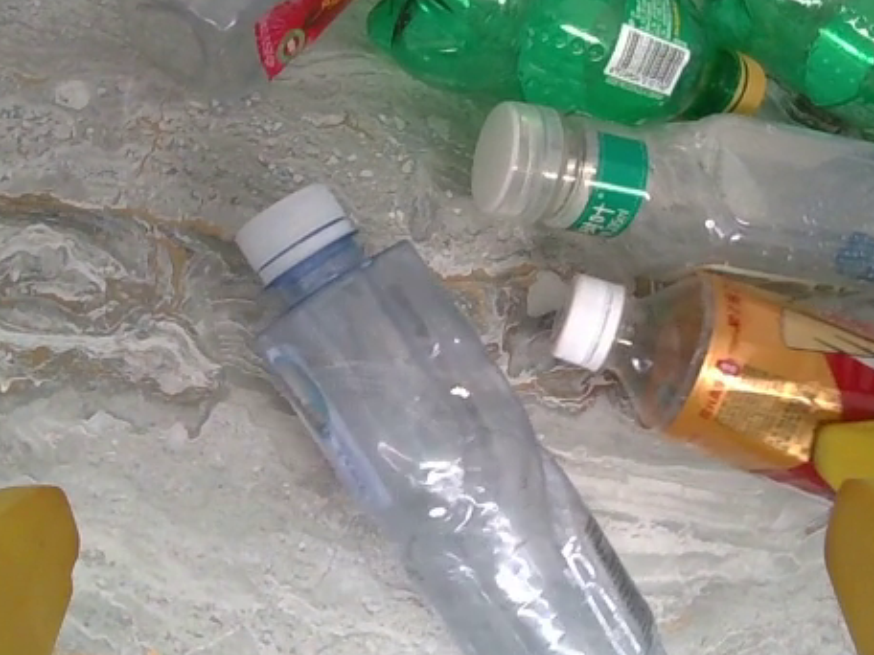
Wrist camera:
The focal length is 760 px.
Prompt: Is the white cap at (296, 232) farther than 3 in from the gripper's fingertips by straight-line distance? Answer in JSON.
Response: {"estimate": true}

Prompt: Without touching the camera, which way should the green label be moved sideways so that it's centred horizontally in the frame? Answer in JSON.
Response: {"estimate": "left"}

